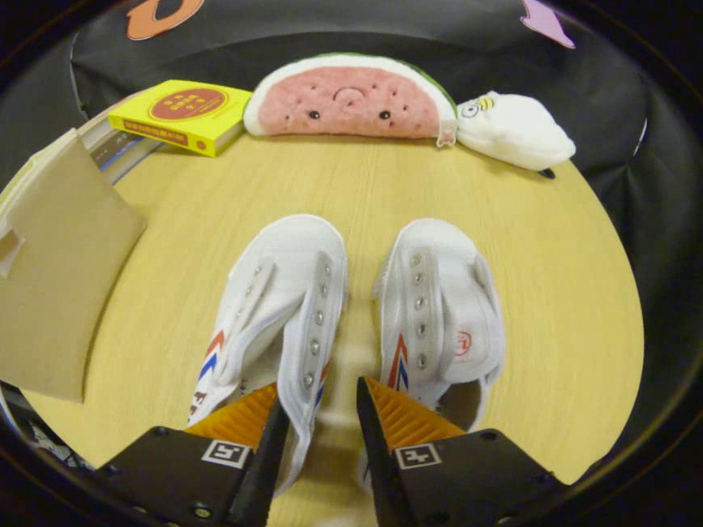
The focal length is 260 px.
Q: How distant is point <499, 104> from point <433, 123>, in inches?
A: Straight line: 4.8 inches.
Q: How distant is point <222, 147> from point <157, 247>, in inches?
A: Straight line: 7.8 inches.
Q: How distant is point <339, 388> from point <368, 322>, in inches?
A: Straight line: 2.4 inches.
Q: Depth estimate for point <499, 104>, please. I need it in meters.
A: Roughly 0.264 meters.
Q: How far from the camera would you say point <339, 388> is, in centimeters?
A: The depth is 16.1 centimeters.
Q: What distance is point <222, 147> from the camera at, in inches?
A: That's 12.4 inches.
